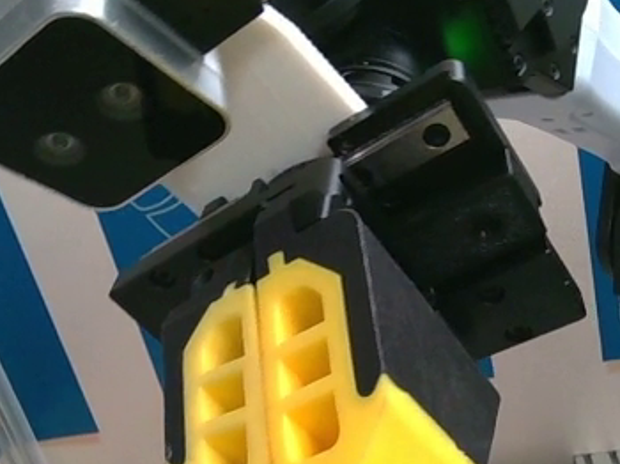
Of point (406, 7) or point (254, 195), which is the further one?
point (406, 7)

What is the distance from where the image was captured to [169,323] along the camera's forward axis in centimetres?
15.5

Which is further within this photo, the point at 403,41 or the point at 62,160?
the point at 403,41

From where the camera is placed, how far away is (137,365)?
89.1 cm

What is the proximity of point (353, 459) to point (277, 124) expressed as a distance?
0.084 m

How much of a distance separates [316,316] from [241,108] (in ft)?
0.175

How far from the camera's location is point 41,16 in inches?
4.71

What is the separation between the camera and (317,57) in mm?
159

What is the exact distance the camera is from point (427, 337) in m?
0.131

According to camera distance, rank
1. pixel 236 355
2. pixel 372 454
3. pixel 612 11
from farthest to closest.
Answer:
1. pixel 612 11
2. pixel 236 355
3. pixel 372 454

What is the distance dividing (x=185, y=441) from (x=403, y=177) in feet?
0.244

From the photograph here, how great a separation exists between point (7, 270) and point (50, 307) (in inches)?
2.66

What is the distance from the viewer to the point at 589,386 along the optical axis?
2.580 ft

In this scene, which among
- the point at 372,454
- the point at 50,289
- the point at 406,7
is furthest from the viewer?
the point at 50,289

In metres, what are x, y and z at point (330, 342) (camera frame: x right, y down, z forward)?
(0.004, 0.019, 0.121)

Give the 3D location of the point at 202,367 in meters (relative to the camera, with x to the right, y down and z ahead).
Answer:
(-0.021, 0.027, 0.139)

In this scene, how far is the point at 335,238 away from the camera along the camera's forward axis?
5.21 inches

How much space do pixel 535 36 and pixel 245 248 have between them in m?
0.147

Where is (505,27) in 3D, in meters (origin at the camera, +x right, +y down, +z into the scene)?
(0.065, -0.067, 0.235)

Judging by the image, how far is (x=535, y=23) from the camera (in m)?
0.246

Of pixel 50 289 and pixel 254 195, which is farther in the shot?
pixel 50 289

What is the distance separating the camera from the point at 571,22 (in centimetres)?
26.0

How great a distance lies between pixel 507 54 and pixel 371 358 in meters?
0.162
